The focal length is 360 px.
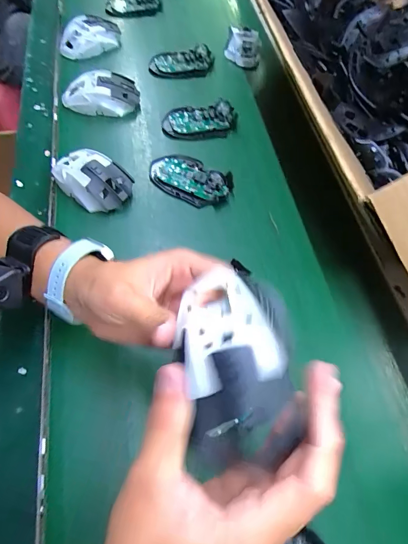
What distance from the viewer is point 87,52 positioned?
62.1 cm

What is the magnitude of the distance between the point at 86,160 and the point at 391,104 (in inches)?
15.97

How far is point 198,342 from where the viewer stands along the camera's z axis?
20.4 centimetres

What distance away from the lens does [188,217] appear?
478 millimetres

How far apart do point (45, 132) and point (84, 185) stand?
0.470 feet

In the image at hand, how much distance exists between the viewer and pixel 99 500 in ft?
1.07

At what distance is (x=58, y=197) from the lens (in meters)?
0.47

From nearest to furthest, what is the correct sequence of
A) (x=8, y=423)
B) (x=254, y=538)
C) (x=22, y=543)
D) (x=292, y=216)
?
1. (x=254, y=538)
2. (x=22, y=543)
3. (x=8, y=423)
4. (x=292, y=216)

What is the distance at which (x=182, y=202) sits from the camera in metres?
0.48

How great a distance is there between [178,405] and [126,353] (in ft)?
0.67

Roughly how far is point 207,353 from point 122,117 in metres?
0.47

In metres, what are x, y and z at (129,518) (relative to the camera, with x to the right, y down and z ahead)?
(-0.039, 0.129, 0.188)

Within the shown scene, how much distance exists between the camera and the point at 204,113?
1.823ft

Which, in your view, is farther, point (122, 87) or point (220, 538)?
point (122, 87)

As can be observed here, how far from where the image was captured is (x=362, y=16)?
52.3cm

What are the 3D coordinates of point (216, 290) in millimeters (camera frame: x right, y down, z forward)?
(8, 12, 234)

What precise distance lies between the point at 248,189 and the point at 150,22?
0.51 m

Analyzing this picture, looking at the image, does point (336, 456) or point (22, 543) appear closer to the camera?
point (336, 456)

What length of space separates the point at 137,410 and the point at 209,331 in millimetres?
205

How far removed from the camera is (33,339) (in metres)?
0.36

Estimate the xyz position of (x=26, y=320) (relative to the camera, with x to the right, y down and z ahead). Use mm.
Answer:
(-181, 50, 366)

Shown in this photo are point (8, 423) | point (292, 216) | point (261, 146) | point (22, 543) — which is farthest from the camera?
point (261, 146)

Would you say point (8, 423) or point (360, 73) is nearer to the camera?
point (8, 423)
